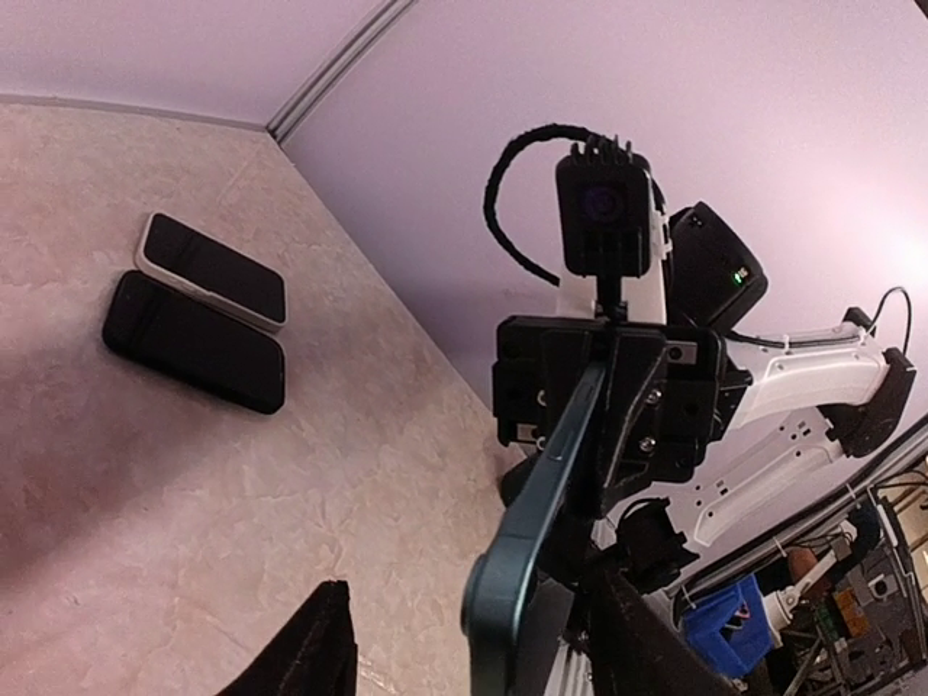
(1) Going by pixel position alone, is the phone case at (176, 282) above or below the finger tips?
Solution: above
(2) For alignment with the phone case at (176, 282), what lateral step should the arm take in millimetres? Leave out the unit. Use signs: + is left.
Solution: 226
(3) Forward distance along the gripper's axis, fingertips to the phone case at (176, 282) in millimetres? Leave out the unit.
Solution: 281
